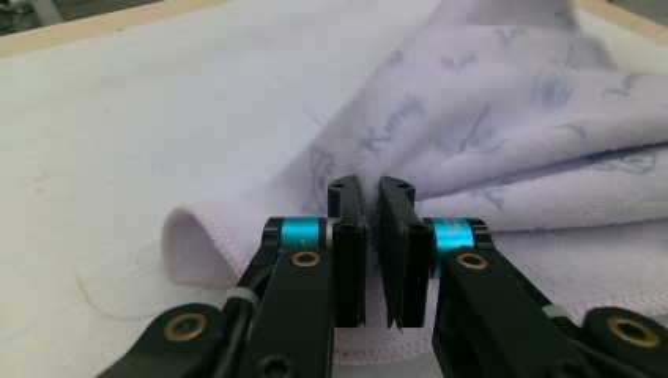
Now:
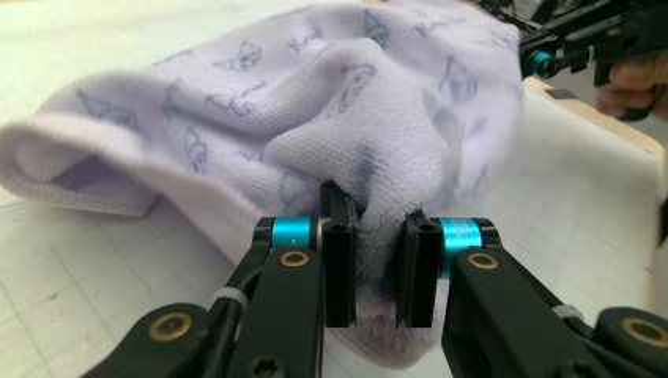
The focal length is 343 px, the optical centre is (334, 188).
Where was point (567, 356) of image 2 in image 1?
on the gripper
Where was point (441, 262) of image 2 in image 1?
on the gripper
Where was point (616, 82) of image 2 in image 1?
out of view
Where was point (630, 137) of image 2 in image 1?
out of view
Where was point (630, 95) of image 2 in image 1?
out of view
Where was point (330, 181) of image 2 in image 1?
moved
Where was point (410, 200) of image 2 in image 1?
moved
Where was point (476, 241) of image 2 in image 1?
on the gripper
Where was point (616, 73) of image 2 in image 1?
out of view
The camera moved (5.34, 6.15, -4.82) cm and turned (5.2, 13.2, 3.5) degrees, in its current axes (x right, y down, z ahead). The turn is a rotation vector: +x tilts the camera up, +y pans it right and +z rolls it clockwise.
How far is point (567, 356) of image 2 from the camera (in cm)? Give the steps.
In image 1: it moves with the camera, so can't triangulate
Depth ≈ 4.7 cm
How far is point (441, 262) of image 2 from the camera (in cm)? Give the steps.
In image 1: it moves with the camera, so can't triangulate
Depth ≈ 8.0 cm
